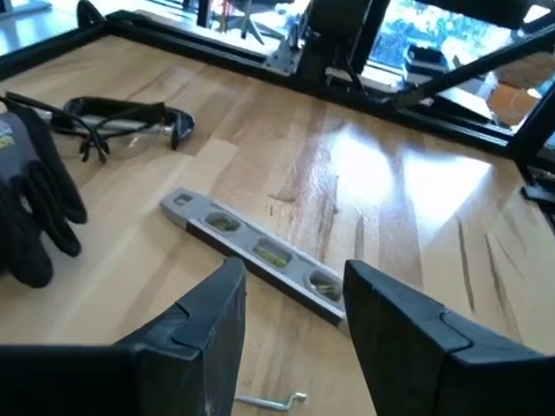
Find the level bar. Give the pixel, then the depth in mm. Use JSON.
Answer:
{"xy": [260, 250], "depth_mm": 328}

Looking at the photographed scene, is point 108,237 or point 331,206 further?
point 331,206

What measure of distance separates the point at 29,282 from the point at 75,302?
3.9 cm

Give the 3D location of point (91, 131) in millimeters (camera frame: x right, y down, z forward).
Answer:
(-194, -80, 378)

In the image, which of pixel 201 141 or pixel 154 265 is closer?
pixel 154 265

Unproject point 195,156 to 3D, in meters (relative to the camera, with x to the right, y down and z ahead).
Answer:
(-0.095, -0.060, 0.430)

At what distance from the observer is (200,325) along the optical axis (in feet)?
0.217

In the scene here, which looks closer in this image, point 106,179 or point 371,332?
point 371,332

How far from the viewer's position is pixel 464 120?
2.211ft

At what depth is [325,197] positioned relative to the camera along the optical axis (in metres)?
0.434

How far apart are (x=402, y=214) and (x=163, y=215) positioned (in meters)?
0.272

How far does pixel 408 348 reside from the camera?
0.069 m

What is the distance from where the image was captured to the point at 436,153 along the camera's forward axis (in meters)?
0.593

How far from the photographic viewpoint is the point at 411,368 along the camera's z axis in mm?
69

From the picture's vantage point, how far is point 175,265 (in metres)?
0.306

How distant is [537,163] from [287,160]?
0.441m

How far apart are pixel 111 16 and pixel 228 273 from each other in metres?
0.723

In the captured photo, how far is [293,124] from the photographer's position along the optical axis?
0.552 m

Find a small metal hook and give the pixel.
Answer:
(269, 403)
